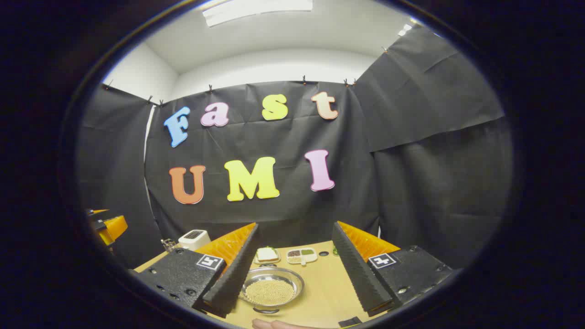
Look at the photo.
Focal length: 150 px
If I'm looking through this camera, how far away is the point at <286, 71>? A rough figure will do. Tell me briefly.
Close to 146 centimeters.
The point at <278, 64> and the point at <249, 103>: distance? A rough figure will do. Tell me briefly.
Best guess: 102 centimeters.
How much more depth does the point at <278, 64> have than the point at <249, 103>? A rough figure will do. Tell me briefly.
Approximately 38 centimeters.
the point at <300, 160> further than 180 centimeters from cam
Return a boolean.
false
